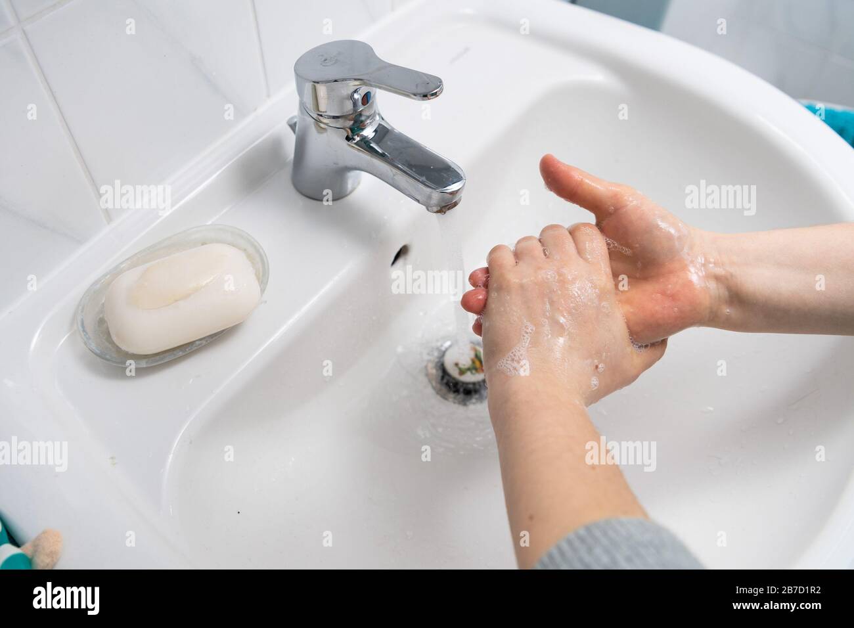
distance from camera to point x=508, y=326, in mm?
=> 568 millimeters.
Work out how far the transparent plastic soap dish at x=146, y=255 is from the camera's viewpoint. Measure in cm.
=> 58.4 centimeters.
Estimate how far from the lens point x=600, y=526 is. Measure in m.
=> 0.445 meters.
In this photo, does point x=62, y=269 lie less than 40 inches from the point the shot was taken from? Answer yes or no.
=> Yes.
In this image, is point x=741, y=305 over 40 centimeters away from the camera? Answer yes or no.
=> Yes.
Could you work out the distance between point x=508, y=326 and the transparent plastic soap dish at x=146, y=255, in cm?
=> 22.5 centimeters.
